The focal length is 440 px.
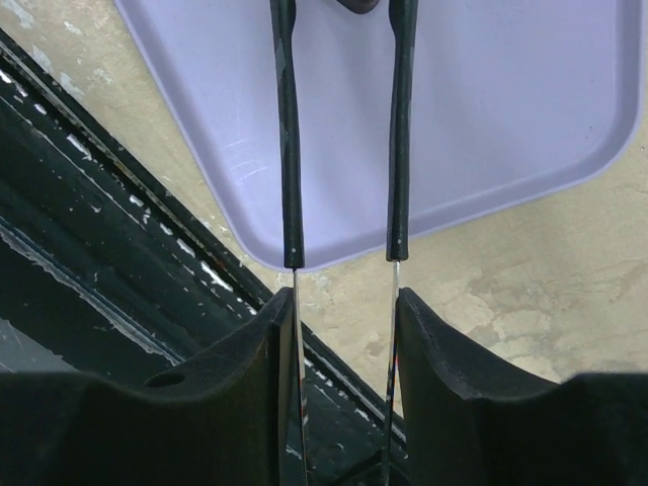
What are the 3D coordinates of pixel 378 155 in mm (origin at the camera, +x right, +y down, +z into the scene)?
(29, -46, 230)

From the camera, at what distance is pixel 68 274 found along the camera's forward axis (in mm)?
249

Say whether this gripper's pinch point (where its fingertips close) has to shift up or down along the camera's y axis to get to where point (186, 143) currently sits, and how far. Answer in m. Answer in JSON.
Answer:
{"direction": "up", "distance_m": 0.064}

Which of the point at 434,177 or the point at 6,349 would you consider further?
the point at 6,349

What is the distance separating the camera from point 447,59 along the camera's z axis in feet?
0.68

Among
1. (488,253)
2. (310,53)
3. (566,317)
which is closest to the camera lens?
(310,53)

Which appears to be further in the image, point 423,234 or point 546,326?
point 546,326

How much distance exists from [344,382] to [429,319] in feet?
0.71

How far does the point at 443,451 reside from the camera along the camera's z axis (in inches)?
2.62

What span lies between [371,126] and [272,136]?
0.162 feet

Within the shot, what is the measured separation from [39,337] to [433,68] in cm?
26.5

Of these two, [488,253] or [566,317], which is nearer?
[488,253]

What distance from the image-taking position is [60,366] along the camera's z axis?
0.905 ft

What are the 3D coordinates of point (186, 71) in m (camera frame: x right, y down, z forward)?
(-0.062, -0.078, 0.206)

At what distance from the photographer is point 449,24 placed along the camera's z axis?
0.20m

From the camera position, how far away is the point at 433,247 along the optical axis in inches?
10.34

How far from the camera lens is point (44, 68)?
20.5 centimetres

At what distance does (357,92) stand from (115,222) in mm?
143

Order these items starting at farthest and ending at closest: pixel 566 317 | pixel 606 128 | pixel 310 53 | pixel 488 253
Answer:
1. pixel 566 317
2. pixel 488 253
3. pixel 606 128
4. pixel 310 53

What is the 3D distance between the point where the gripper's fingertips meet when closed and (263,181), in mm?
105

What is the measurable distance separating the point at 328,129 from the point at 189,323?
0.14m

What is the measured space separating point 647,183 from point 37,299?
35.9 cm

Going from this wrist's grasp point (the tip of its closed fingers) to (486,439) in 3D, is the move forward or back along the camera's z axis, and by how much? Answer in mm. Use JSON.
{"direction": "back", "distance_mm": 99}

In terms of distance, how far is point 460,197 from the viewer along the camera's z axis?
24.3cm

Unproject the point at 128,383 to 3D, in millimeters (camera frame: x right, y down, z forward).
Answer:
(-124, 90, 286)

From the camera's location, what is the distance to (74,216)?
23.6 centimetres

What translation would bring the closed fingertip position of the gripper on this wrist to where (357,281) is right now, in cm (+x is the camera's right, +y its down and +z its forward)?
(1.3, 0.6, 12.2)
